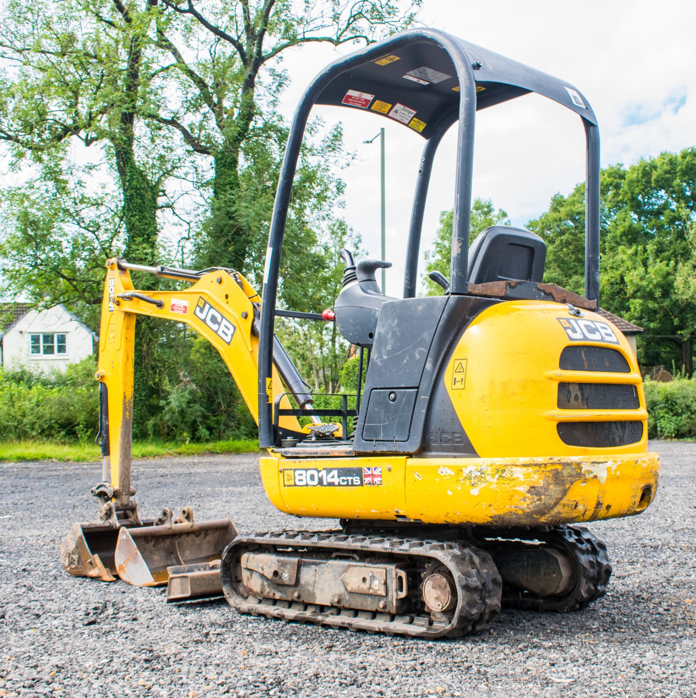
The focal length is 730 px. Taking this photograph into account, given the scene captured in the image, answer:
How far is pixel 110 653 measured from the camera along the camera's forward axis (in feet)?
11.8

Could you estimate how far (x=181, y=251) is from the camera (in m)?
19.7

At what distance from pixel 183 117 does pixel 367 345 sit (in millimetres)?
17440

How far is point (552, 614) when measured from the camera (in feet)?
13.8

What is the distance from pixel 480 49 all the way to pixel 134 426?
17902mm

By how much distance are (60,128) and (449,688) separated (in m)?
19.3

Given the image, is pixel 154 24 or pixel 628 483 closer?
pixel 628 483

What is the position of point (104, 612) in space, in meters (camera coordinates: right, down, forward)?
(-1.47, 1.60, 4.39)

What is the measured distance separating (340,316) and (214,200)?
16.0 metres

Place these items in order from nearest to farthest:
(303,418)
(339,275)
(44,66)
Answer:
1. (303,418)
2. (44,66)
3. (339,275)

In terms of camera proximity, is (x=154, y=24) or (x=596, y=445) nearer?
(x=596, y=445)

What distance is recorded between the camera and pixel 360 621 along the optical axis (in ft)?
12.4

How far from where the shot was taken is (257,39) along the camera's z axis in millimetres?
20844

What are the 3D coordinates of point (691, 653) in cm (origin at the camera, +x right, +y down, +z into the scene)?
(161, 143, 341)

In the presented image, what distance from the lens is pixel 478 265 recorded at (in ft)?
13.0

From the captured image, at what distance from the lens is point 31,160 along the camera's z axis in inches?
741

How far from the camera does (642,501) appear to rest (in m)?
3.78

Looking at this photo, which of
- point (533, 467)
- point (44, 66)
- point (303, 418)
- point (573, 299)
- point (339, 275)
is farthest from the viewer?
point (339, 275)

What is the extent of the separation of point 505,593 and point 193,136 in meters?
18.0

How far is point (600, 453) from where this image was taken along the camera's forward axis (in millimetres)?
3643

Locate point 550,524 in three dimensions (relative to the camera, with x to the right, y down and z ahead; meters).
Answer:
(0.97, 0.84, 3.48)

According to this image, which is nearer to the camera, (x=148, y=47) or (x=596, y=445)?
(x=596, y=445)

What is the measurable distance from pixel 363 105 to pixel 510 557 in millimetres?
2947
